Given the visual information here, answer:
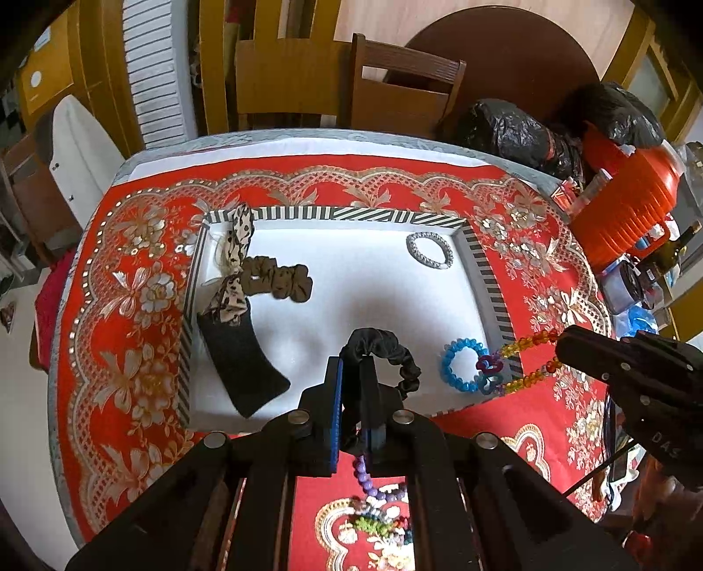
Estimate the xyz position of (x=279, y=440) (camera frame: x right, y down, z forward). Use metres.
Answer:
(-0.021, 0.043, 0.069)

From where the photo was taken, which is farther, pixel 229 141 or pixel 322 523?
pixel 229 141

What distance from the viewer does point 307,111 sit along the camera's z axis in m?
0.735

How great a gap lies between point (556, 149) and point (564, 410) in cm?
91.2

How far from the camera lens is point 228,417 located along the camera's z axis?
20.4 centimetres

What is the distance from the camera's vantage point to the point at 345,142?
0.431 metres

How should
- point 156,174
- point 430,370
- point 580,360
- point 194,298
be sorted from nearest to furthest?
point 580,360
point 194,298
point 430,370
point 156,174

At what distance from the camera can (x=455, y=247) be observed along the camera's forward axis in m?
0.349

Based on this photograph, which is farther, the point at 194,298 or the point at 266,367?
the point at 194,298

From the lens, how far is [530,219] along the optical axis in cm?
42.2

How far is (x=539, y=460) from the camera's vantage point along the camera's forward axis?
22.6 centimetres

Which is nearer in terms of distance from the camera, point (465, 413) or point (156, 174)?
point (465, 413)

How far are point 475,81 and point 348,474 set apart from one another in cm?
113.0

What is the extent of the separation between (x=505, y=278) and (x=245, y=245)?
344 mm

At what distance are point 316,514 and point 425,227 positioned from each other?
0.349m

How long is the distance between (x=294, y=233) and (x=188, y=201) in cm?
17.0

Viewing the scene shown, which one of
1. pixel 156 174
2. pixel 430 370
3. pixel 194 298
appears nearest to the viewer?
pixel 194 298

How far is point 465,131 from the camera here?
69.9 cm

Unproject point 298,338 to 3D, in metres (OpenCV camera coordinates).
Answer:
(-0.051, 0.042, 0.252)

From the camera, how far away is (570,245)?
374 mm

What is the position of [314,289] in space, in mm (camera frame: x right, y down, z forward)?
(-39, -5, 280)

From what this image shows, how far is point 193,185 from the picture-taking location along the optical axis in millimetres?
327

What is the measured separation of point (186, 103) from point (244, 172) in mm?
760
